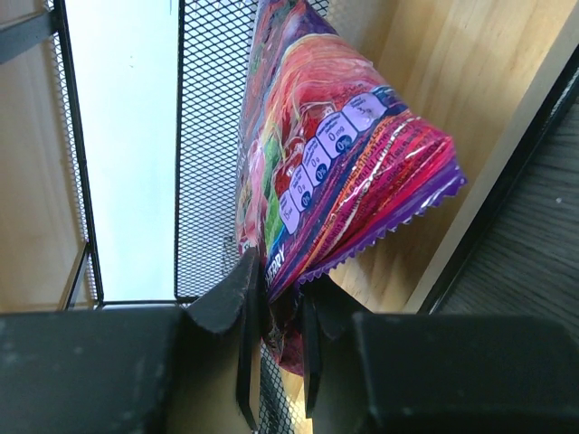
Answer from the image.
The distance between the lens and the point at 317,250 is 8.9 centimeters.
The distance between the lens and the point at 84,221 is 24.7 centimeters.
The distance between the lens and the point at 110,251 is 27.7 centimeters.
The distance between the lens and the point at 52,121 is 18.9 centimeters.
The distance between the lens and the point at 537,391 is 2.9 centimeters.
